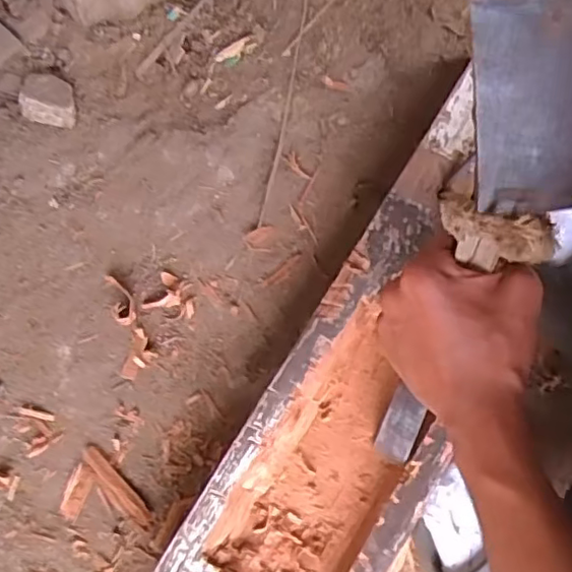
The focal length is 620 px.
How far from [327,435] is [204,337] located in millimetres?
133

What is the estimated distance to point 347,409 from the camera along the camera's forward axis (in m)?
0.464

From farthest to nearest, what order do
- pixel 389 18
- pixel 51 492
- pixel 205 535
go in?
pixel 389 18 > pixel 51 492 > pixel 205 535

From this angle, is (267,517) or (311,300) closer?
(267,517)

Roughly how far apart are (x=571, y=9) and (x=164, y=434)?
396 mm

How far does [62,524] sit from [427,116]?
0.465 meters

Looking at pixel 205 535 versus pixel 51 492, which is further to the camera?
pixel 51 492

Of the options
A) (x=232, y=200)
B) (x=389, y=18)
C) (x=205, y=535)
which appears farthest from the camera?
(x=389, y=18)

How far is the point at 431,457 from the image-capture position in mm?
431

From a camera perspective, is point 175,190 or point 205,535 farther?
point 175,190

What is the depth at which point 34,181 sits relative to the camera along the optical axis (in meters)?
0.558

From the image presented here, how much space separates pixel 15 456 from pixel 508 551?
38.0 cm

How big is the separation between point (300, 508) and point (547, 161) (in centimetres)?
28.5

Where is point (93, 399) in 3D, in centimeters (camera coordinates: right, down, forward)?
(-15.7, 9.3, 50.4)

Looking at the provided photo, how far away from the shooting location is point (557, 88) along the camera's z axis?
0.301m

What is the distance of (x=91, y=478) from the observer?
48.5 centimetres

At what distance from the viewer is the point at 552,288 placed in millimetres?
443

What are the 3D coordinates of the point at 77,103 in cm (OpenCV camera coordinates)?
(-19.6, -17.2, 58.3)

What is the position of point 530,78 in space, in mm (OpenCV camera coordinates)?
(118, -100, 300)

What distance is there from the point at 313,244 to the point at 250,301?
0.241 feet

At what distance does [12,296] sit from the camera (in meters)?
0.529

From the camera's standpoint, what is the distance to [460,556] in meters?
0.440

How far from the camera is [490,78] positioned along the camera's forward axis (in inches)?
11.98
